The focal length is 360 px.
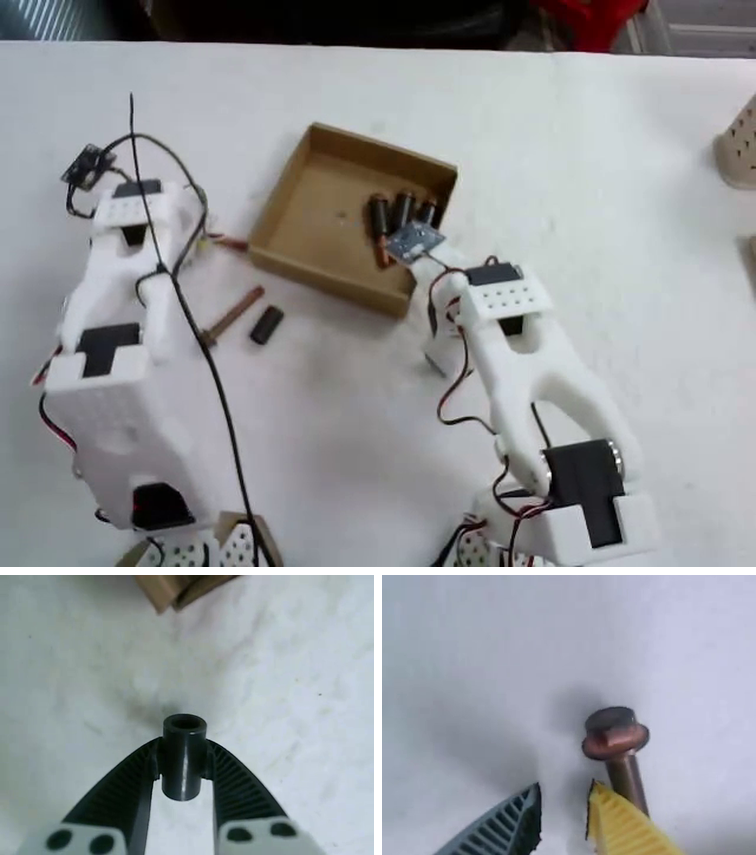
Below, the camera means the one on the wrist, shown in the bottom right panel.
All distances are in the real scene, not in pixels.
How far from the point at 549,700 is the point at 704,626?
5.6cm

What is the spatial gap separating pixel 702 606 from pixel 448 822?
11.0 cm

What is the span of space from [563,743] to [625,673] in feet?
0.10

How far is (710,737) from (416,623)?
10.4cm

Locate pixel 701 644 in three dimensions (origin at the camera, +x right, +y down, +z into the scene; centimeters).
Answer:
(4.4, -2.3, 12.2)

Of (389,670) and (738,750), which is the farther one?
(738,750)

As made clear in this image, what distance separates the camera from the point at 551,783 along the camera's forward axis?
12.5 cm

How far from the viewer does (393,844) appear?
121 mm

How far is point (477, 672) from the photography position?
113mm

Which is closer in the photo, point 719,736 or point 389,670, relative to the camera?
point 389,670

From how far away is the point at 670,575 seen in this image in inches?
4.57

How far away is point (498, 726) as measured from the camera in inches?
4.65

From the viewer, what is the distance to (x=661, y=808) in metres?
0.13

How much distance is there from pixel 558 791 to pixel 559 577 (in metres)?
0.07

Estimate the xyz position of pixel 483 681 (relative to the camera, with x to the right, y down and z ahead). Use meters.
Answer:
(-0.027, -0.011, 0.114)

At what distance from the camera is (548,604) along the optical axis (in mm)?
112

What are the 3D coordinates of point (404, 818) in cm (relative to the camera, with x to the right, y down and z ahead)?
(-5.5, 3.5, 12.0)

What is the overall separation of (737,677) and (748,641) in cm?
1.2

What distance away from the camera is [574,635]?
4.54 inches

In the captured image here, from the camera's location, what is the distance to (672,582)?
0.12 meters
